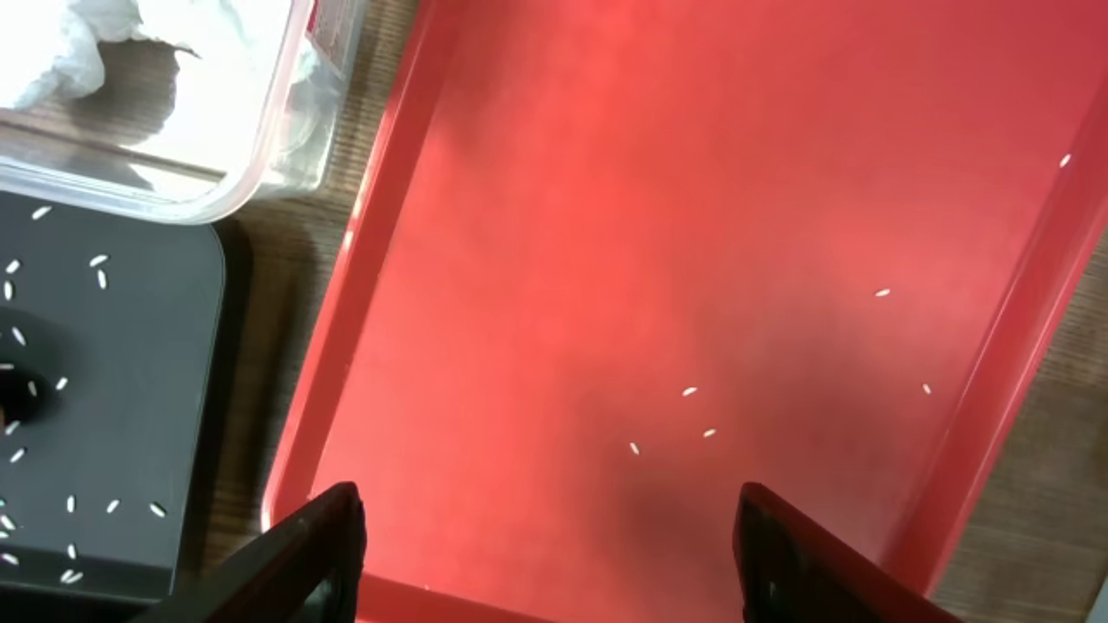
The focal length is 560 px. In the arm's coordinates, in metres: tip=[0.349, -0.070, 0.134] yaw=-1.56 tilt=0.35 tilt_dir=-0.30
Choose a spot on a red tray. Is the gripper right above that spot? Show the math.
Red tray: pixel (676, 170)
Going straight down, the gripper lands at: (513, 351)
Gap right in the image: about 0.067 m
Gap up in the image: about 0.076 m
Image right, in the arm's axes = (cos(yaw), sin(yaw)) = (cos(-1.56), sin(-1.56)) = (0.011, -1.000)
Image up, in the arm's axes = (-sin(yaw), cos(yaw)) = (1.000, 0.011)
Move = gap right * image right + gap up * image up = 0.067 * (0.011, -1.000) + 0.076 * (1.000, 0.011) = (0.077, -0.066) m
New position = tip + move = (0.349, -0.070) + (0.077, -0.066) = (0.426, -0.136) m
Length of the move = sqrt(0.077^2 + (-0.066)^2) = 0.101 m
Lined up (within 0.02 m)? 0.101 >= 0.02, so no
